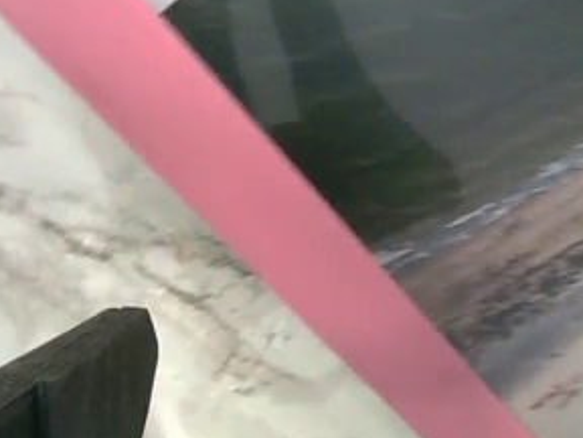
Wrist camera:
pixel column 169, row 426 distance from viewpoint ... 12.3 inches
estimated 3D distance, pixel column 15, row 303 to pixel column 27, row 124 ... 2.7 inches
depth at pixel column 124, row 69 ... 5.7 inches
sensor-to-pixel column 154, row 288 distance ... 12.5 inches
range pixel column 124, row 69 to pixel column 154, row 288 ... 7.1 inches
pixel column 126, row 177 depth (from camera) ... 12.6 inches
